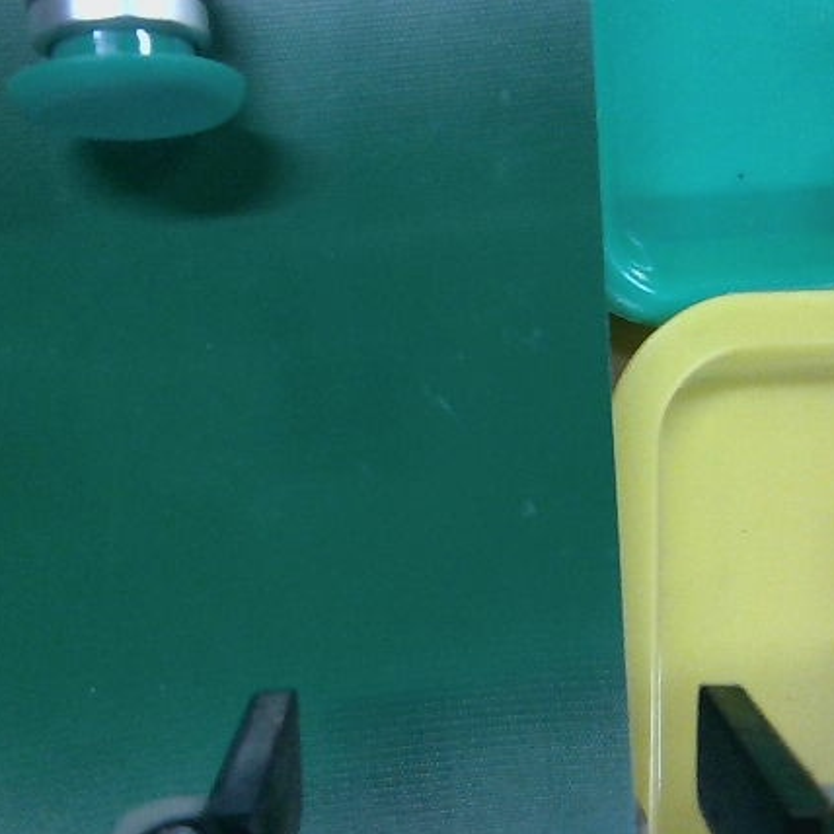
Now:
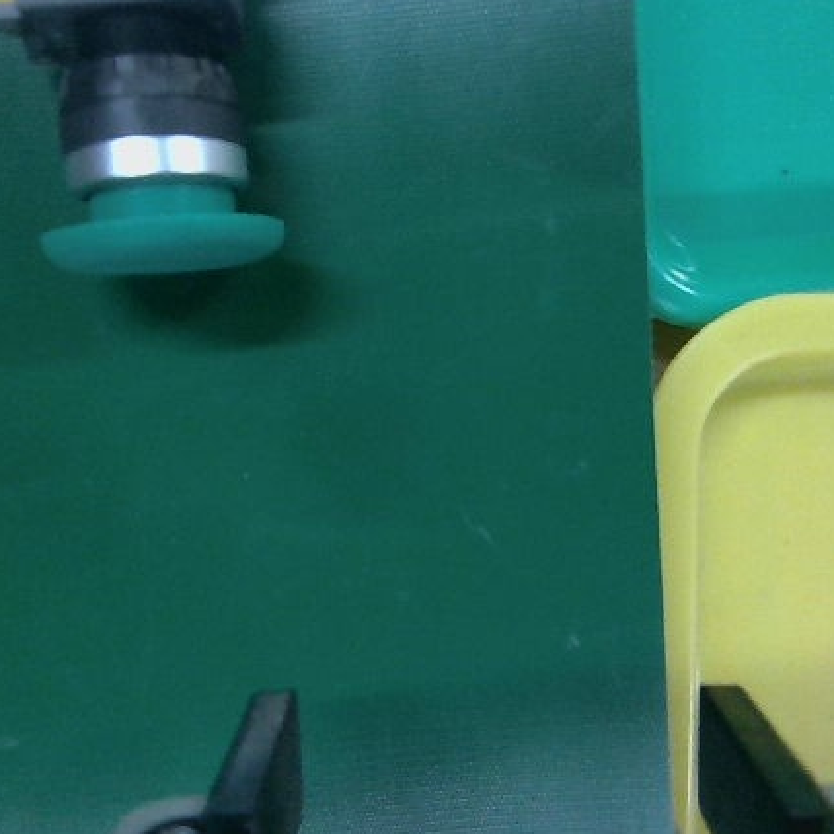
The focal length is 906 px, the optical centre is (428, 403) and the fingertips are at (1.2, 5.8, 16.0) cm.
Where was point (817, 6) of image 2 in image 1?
[771, 16]
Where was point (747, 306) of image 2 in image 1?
[703, 304]
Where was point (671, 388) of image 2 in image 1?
[629, 384]
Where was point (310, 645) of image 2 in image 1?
[295, 633]
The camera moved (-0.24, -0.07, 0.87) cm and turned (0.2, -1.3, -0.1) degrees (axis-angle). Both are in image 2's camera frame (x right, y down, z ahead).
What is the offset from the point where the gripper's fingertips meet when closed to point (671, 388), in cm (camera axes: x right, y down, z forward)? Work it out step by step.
Same point in image 1: (629, 384)
Lens distortion: small
Without the rotation = (629, 384) rotated by (-0.2, 1.3, 0.1) degrees = (651, 387)
Disparity in x = 651 - 671 = -20 px
Pixels from centre = 651 - 428 = 223 px
Depth = (focal length × move right - pixels from centre × move ahead) / disparity = (906 × (-0.24) - 223 × 0.87) / (-20) = (-217.44 - 194.01) / (-20) = -411.45 / (-20) = 20.6 cm
Right of the camera = (x - centre x) × depth / focal length = (671 - 428) × 20.6 / 906 = 5.5 cm
Down from the camera = (y - centre y) × depth / focal length = (388 - 403) × 20.6 / 906 = -0.3 cm
From the fingertips = (right, down, depth) - fingertips = (5.5, -0.3, 20.6) - (1.2, 5.8, 16.0) = (4.3, -6.1, 4.6) cm
Is that point where the fingertips would close? no
